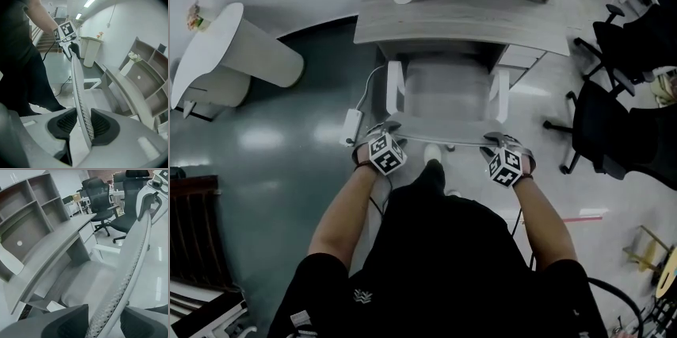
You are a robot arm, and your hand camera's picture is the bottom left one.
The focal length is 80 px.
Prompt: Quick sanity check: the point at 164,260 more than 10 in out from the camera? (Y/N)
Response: Y

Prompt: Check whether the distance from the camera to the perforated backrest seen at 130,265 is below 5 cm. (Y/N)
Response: N

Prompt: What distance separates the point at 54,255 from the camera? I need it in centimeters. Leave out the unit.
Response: 55.1

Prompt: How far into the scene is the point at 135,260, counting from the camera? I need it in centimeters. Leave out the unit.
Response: 9.3

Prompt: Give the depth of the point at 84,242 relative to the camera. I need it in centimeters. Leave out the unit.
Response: 79.3

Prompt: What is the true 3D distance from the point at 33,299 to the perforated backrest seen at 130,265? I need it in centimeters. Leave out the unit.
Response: 73.6

